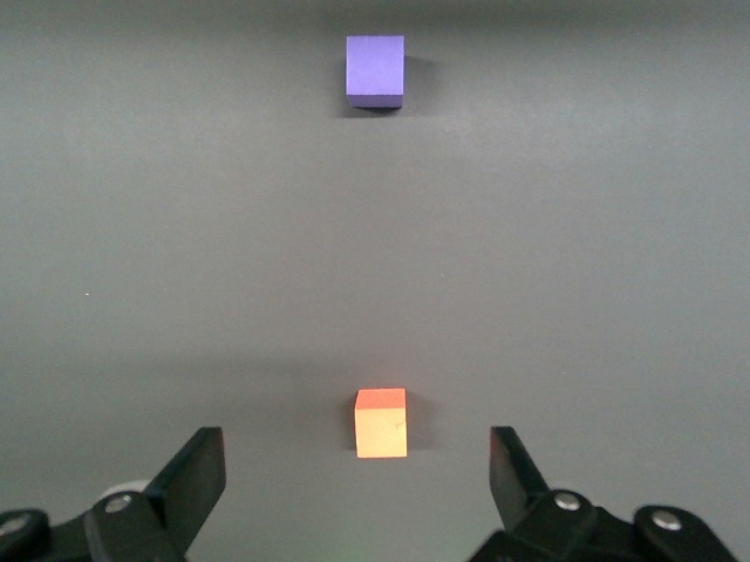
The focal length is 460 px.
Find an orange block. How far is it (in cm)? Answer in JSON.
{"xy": [381, 406], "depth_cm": 54.2}
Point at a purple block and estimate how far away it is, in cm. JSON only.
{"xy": [373, 57], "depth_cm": 47.4}
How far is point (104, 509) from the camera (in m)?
0.104
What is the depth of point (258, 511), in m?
0.625
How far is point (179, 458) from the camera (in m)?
0.127
